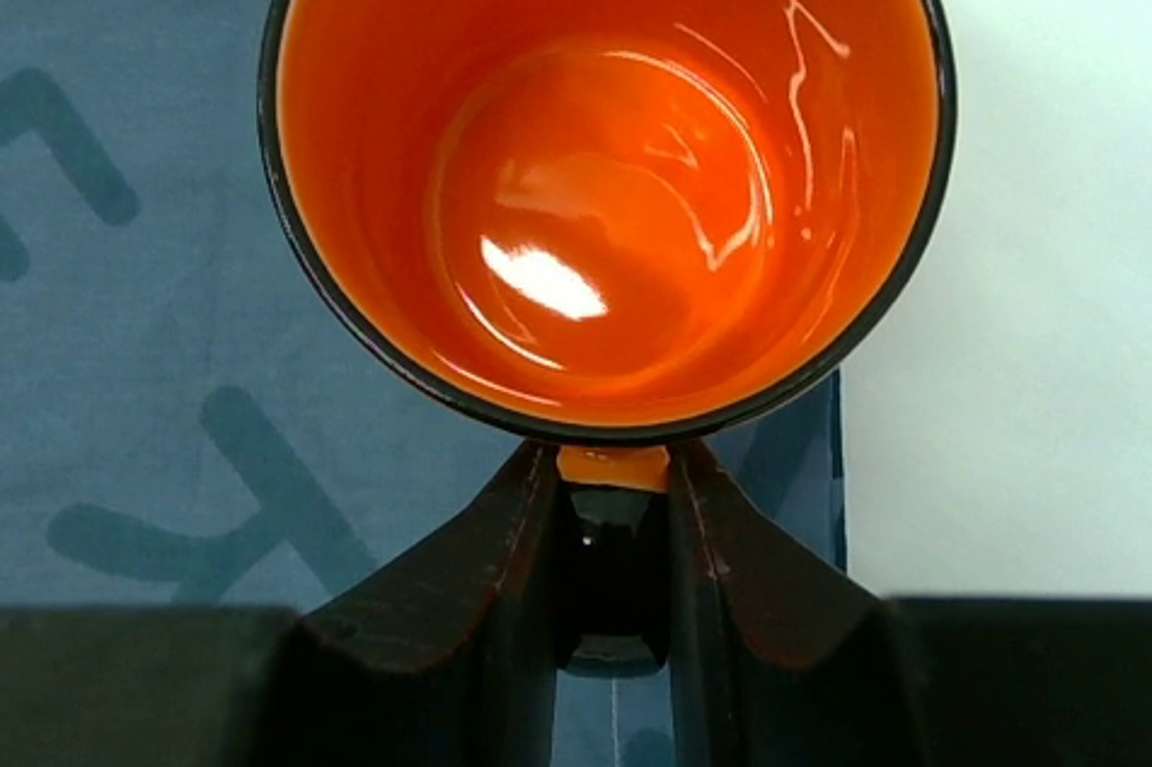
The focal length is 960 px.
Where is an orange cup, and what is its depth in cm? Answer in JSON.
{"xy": [608, 105], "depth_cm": 15.4}
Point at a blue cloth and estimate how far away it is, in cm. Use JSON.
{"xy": [42, 349], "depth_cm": 18.6}
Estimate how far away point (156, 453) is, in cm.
18.7
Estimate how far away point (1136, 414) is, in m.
0.217
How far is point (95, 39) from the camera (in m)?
0.192
